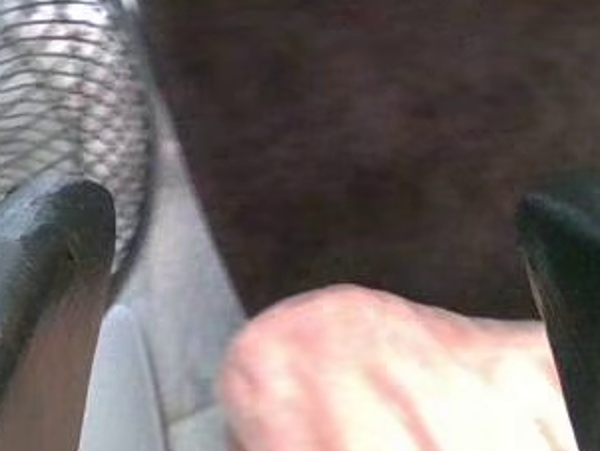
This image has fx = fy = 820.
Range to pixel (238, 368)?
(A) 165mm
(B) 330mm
(B) 330mm

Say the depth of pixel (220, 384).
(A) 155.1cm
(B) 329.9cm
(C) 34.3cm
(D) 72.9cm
(C) 34.3cm

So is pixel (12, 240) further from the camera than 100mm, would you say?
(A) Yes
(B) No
(B) No

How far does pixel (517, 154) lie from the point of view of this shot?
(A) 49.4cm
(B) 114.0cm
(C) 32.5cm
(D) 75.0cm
(C) 32.5cm

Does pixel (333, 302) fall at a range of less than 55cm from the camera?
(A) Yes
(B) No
(A) Yes

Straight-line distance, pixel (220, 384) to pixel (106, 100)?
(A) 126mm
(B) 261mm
(A) 126mm

